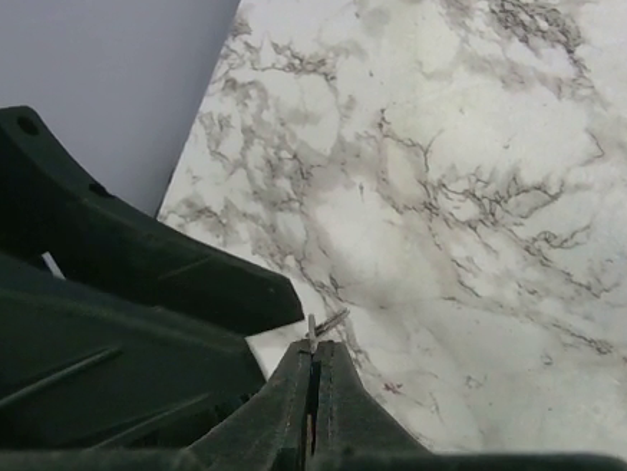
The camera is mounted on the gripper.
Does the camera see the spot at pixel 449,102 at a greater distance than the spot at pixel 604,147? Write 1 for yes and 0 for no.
1
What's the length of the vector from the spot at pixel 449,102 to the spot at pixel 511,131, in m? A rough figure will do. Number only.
0.05
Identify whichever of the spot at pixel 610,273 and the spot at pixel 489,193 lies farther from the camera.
spot at pixel 489,193
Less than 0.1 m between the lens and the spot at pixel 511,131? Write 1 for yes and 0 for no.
0
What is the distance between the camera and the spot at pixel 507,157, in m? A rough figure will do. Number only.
0.31
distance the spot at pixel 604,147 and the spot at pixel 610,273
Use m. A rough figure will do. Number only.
0.06
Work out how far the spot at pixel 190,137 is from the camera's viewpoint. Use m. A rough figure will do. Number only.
0.60
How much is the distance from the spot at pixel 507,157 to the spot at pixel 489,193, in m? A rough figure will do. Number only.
0.02
